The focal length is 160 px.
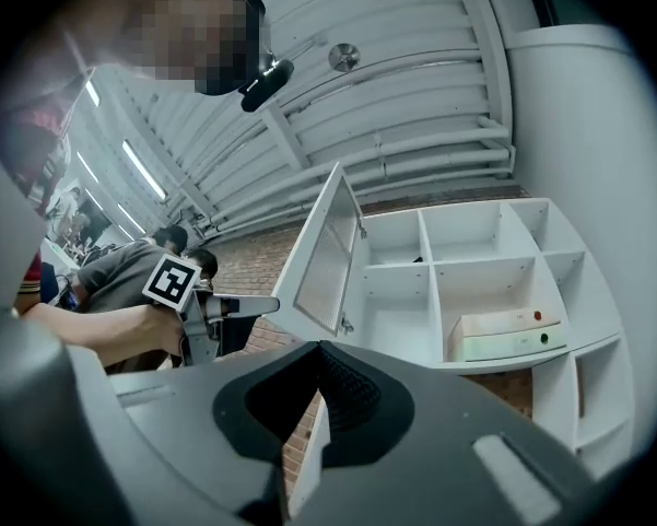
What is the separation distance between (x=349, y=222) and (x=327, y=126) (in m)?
1.252

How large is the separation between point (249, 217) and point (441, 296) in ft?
6.498

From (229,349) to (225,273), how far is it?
69.94 inches

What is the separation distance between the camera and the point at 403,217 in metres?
0.735

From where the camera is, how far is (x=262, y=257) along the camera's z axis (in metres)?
1.562

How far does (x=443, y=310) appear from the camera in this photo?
0.595 meters

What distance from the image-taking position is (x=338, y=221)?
0.532m

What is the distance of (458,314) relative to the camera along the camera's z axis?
553mm

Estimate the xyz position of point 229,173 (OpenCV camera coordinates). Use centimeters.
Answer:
(-130.1, -118.7, 181.1)

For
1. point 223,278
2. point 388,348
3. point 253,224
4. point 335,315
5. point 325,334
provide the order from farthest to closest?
point 253,224 > point 223,278 > point 388,348 > point 335,315 > point 325,334

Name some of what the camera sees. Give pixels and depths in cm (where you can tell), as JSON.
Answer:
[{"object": "door", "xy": [324, 254], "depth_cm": 43.1}, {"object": "cabinet", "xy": [466, 276], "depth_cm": 49.5}, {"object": "pale box", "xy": [507, 330]}]

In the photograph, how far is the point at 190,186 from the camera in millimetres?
1993

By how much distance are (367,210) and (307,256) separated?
1.157 m

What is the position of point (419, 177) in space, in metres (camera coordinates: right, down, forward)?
(0.699, -0.653, 1.101)

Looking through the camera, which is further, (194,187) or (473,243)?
(194,187)

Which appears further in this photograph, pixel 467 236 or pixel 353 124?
pixel 353 124

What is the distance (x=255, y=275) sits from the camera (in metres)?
1.421

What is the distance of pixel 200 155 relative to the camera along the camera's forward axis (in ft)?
5.323
